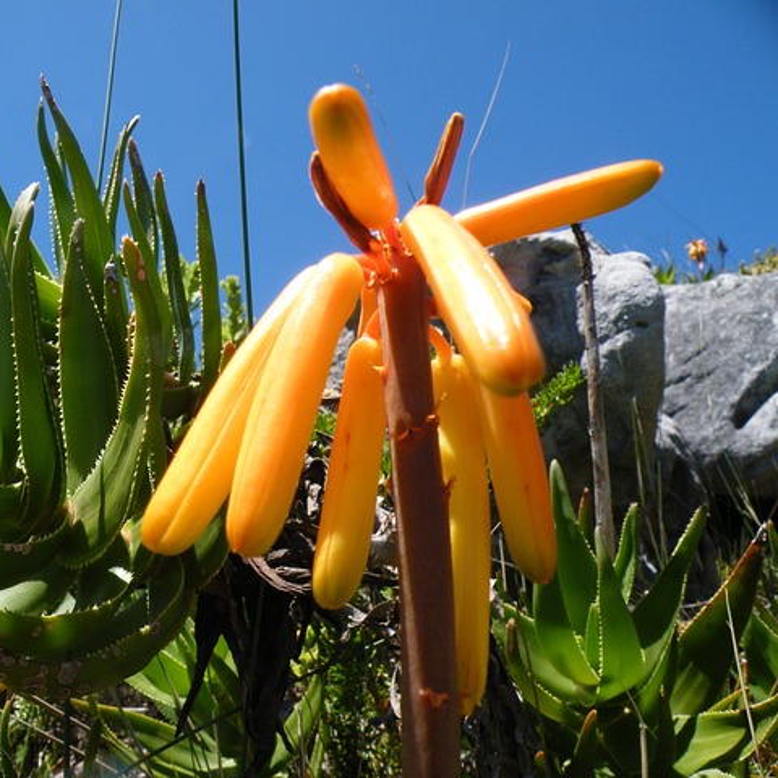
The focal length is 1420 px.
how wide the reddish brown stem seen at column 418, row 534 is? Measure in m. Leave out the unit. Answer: 0.005
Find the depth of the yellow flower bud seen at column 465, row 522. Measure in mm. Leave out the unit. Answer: 161
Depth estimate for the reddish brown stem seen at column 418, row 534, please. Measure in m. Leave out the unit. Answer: 0.150
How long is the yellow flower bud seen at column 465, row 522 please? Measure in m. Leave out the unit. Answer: 0.040
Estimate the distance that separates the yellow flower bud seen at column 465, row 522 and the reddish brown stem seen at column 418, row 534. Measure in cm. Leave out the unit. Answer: 1.3
